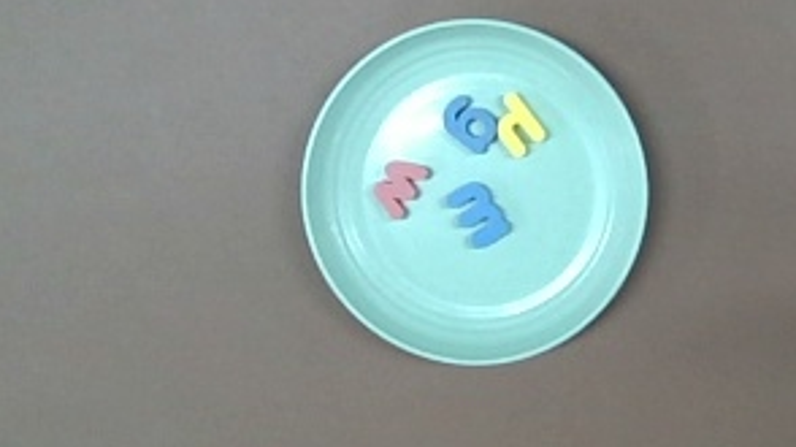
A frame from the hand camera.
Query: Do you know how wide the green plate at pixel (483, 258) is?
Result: Approximately 19.9 cm.
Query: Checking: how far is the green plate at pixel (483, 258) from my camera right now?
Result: That's 62.6 cm.
